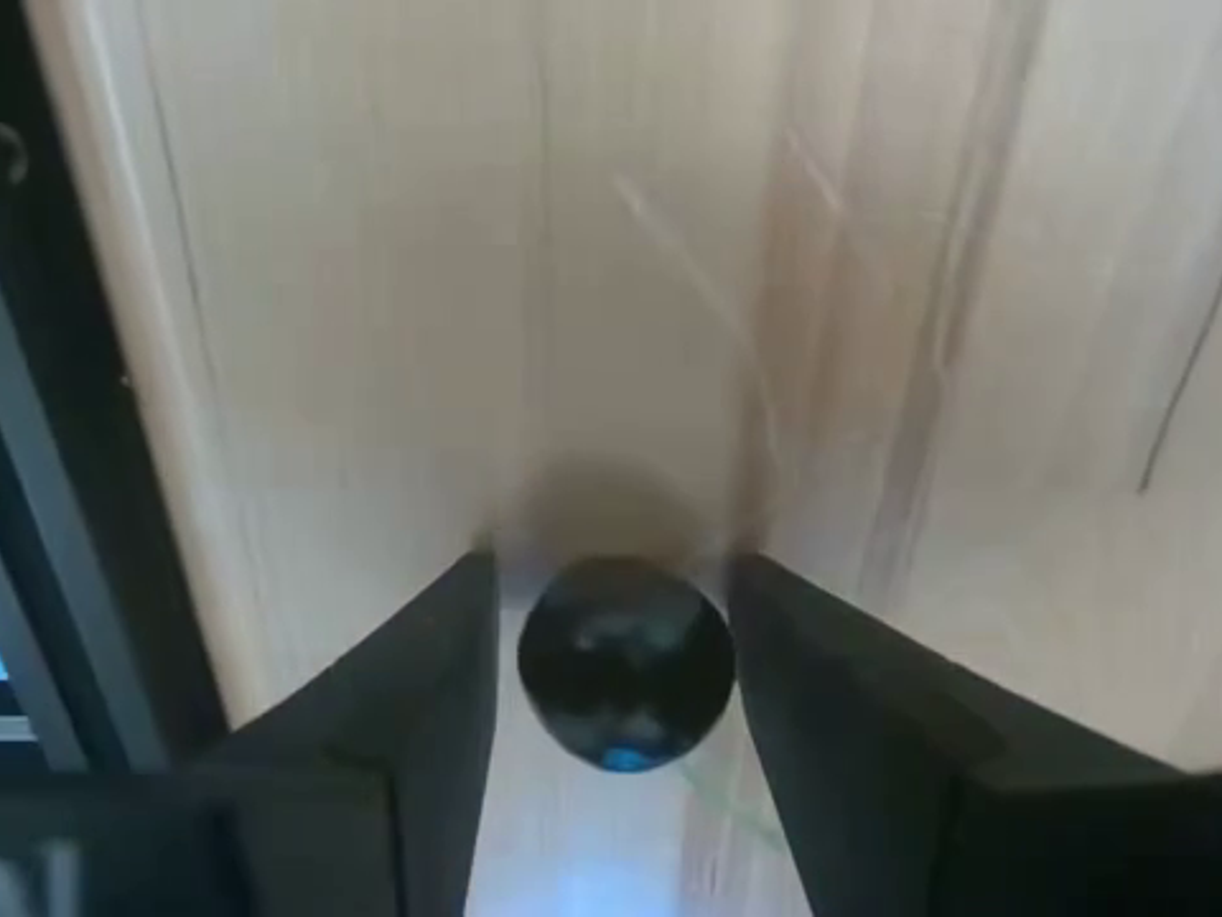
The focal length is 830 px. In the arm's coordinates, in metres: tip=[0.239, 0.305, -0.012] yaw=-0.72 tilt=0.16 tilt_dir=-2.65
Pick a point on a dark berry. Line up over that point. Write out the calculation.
Dark berry: pixel (625, 666)
Where the gripper would land: (648, 595)
Gap right in the picture: about -0.003 m
Gap up in the picture: about 0.005 m (measured in the arm's xy plane; from this camera angle, the point appears below the landing spot)
Picture right, in the arm's axes = (cos(yaw), sin(yaw)) = (cos(-0.72), sin(-0.72)) = (0.752, -0.659)
Picture up, in the arm's axes = (-sin(yaw), cos(yaw)) = (0.659, 0.752)
Move = gap right * picture right + gap up * picture up = -0.003 * (0.752, -0.659) + 0.005 * (0.659, 0.752) = (0.001, 0.006) m
New position = tip + move = (0.239, 0.305) + (0.001, 0.006) = (0.240, 0.311) m
Length of the move = sqrt(0.001^2 + 0.006^2) = 0.006 m
Lined up already (within 0.02 m)? 0.006 < 0.02, so yes
